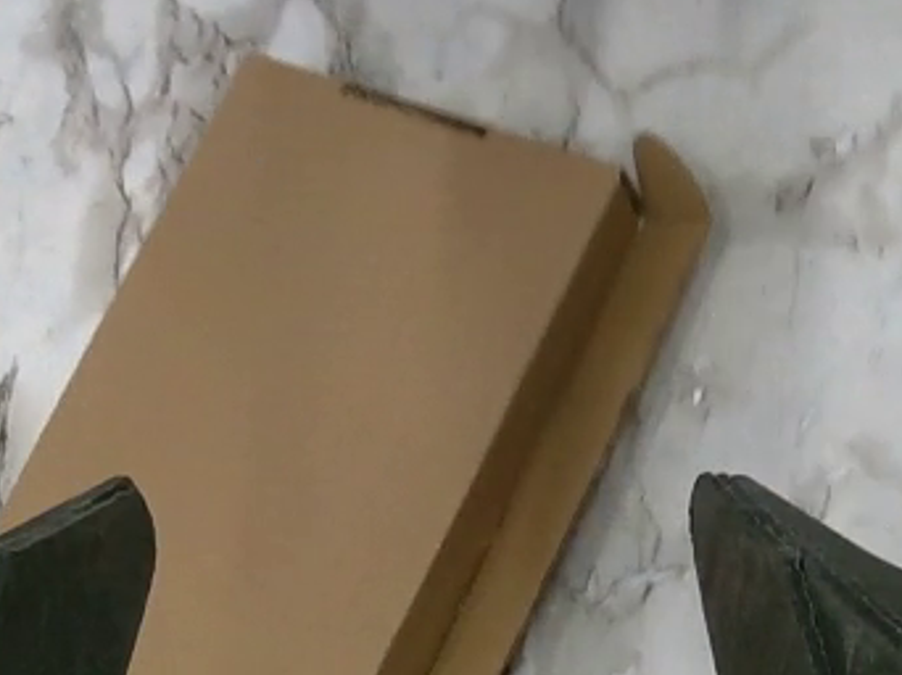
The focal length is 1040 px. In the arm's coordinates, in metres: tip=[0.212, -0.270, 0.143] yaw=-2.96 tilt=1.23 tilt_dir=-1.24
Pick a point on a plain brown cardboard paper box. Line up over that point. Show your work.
Plain brown cardboard paper box: at (365, 365)
Spot straight below the gripper: (634, 596)
Gap right in the picture ≈ -0.060 m
Gap up in the picture ≈ 0.059 m
Picture right, in the arm's axes = (cos(yaw), sin(yaw)) = (cos(-2.96), sin(-2.96)) = (-0.984, -0.181)
Picture up, in the arm's axes = (-sin(yaw), cos(yaw)) = (0.181, -0.984)
Move = gap right * picture right + gap up * picture up = -0.060 * (-0.984, -0.181) + 0.059 * (0.181, -0.984) = (0.070, -0.047) m
Goal = tip + move = (0.212, -0.270) + (0.070, -0.047) = (0.282, -0.317) m
Distance to move = sqrt(0.070^2 + (-0.047)^2) = 0.084 m
Already lined up (within 0.02 m)? 0.084 >= 0.02, so no
